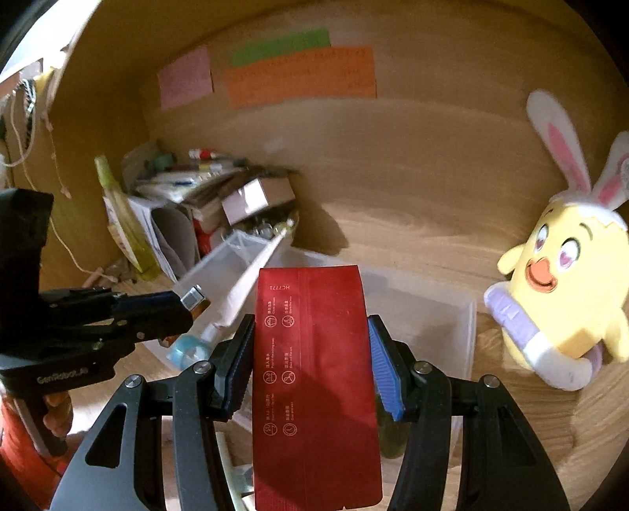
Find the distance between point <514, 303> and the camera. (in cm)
15.3 cm
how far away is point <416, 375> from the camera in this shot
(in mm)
71 mm
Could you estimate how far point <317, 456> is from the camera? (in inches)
2.8 in
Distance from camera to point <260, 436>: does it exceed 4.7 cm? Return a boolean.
true
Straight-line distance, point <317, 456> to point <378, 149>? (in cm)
28.3 cm
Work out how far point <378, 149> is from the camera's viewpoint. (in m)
0.251 m
